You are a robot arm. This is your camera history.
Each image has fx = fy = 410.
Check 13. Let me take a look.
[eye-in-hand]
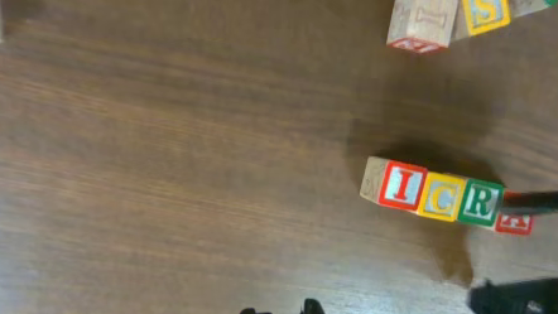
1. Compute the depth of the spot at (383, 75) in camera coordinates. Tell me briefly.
29.1 cm or so.
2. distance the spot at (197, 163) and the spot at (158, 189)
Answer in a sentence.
I get 3.1 cm.
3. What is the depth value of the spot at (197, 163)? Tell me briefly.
Roughly 27.1 cm.
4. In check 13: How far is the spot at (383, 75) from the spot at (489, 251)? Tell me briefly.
About 16.5 cm apart.
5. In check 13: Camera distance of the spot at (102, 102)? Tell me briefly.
Maybe 25.6 cm.
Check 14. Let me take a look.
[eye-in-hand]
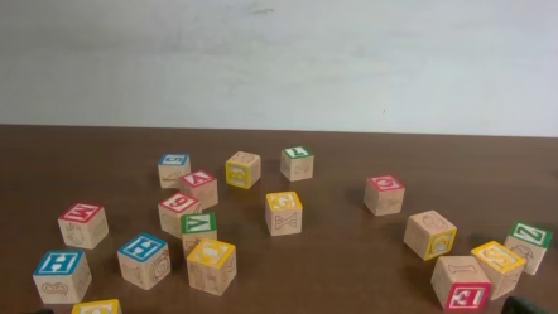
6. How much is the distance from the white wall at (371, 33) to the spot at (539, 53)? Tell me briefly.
Straight line: 23.4 cm.
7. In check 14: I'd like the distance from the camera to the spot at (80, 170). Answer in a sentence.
The camera is 50.5 cm from the spot at (80, 170).
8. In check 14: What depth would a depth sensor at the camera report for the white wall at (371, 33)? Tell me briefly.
Roughly 56.5 cm from the viewpoint.
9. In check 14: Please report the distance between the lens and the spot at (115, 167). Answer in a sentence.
I'd estimate 51.6 cm.
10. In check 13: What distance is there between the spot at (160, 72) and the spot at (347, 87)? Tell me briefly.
About 12.5 cm apart.
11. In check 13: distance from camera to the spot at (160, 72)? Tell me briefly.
26.1 cm or so.
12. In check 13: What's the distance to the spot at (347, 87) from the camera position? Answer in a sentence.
Its depth is about 28.7 cm.
